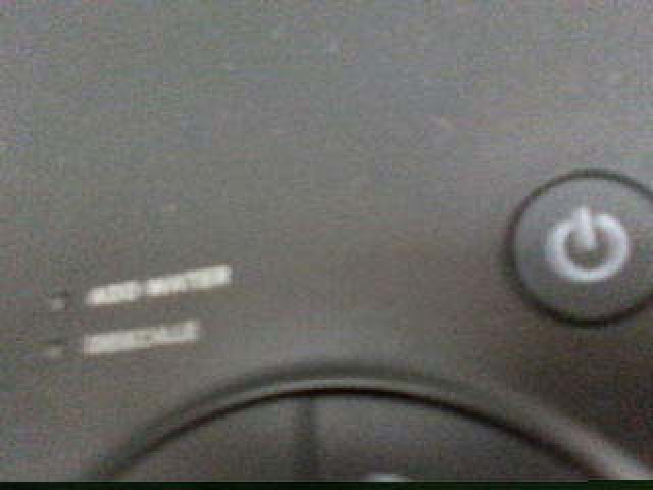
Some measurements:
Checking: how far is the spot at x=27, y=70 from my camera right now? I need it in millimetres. ~73 mm
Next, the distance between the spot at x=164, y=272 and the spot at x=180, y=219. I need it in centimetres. ~0.5 cm
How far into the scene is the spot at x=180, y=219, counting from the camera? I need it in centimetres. ~6.2 cm
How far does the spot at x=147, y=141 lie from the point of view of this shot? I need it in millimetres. ~65 mm
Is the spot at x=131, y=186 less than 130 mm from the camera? Yes
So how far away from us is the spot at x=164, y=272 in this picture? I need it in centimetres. ~6.1 cm
